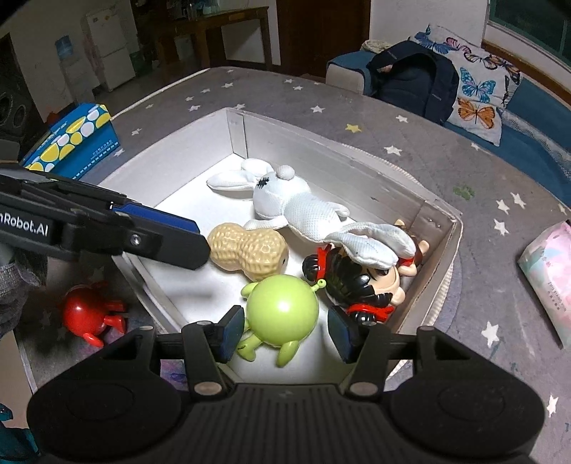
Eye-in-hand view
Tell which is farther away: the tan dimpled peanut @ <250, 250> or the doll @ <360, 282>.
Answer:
The tan dimpled peanut
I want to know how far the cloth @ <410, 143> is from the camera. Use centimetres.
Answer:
33.8 cm
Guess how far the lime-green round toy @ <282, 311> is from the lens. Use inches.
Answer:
5.5 in
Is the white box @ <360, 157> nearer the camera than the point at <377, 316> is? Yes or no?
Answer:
No
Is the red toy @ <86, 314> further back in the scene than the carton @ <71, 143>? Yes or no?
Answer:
No
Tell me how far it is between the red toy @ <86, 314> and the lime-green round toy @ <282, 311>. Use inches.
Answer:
6.6 in
